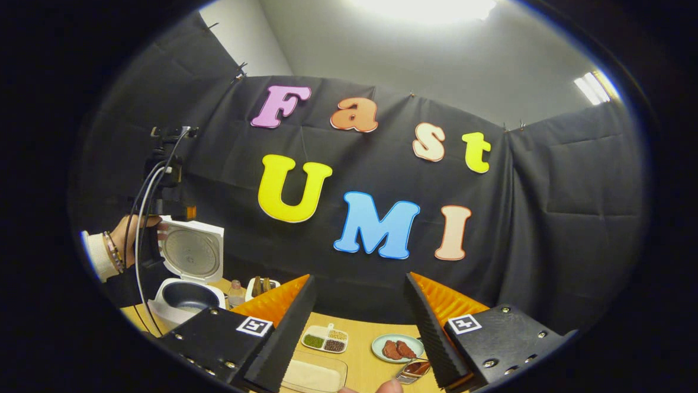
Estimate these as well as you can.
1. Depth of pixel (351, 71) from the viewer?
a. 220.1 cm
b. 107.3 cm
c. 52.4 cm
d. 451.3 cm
a
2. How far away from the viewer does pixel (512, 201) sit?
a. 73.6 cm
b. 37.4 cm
a
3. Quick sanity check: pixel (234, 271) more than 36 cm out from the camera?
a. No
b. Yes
b
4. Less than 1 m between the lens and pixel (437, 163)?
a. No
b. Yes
b
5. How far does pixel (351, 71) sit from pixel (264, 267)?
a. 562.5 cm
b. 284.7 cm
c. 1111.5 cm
b
